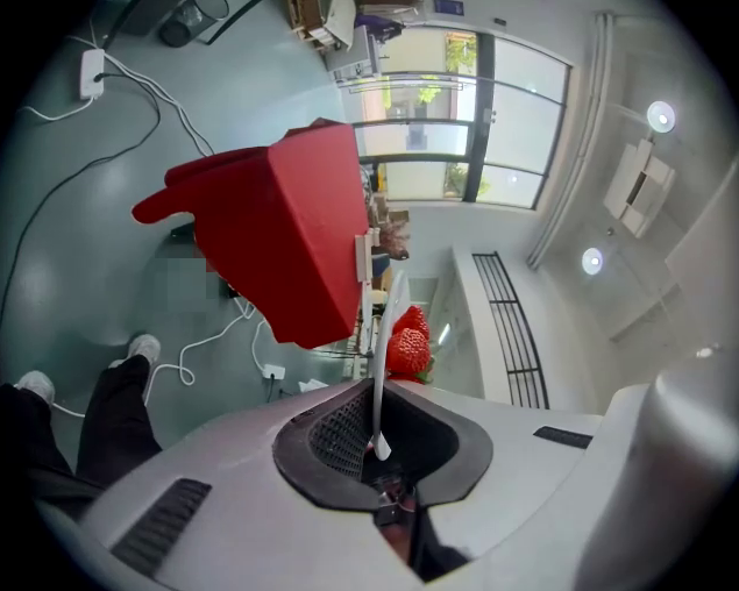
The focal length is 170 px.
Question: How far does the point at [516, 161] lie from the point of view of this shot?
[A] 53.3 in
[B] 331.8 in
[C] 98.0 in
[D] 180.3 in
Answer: [C]

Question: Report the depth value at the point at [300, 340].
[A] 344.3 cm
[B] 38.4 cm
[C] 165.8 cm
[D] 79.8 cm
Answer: [D]

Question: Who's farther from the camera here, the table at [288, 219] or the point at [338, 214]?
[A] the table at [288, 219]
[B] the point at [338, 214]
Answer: [B]

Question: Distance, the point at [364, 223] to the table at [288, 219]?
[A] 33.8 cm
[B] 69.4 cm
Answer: [B]

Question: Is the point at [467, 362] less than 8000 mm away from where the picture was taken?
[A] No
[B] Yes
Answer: [B]

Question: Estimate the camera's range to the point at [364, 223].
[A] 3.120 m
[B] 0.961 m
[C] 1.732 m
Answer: [B]

